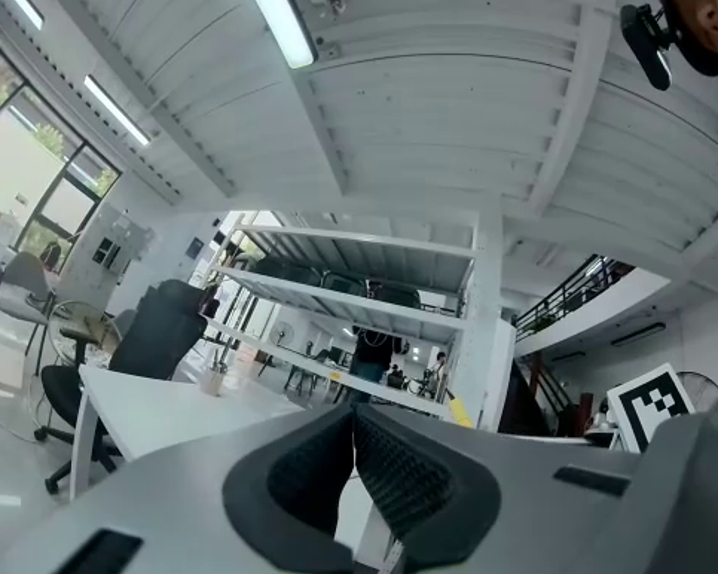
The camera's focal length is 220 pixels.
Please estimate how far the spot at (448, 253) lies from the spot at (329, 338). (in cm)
Approximately 671 cm.
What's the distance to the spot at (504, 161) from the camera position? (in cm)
Approximately 166 cm.
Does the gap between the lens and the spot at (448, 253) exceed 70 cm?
Yes.
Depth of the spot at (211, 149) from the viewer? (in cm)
Approximately 253 cm.
